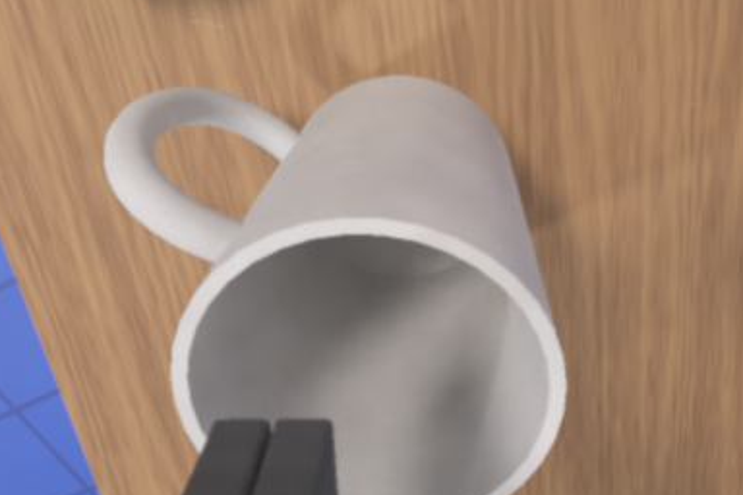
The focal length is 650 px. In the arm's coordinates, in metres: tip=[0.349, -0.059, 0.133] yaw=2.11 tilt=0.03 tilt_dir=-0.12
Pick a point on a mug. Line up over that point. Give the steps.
Mug: at (364, 304)
Where the gripper would land: (368, 162)
Offset right in the picture ~ -0.001 m
Offset up in the picture ~ -0.043 m
Picture right, in the arm's axes = (cos(yaw), sin(yaw)) = (cos(2.11), sin(2.11)) = (-0.513, 0.858)
Picture up, in the arm's axes = (-sin(yaw), cos(yaw)) = (-0.858, -0.513)
Move = offset right * picture right + offset up * picture up = -0.001 * (-0.513, 0.858) + (-0.043) * (-0.858, -0.513) = (0.037, 0.021) m
Target = tip + move = (0.349, -0.059) + (0.037, 0.021) = (0.386, -0.038) m
Length of the move = sqrt(0.037**2 + 0.021**2) = 0.043 m
Lined up to begin with (within 0.02 m)? 0.043 >= 0.02, so no
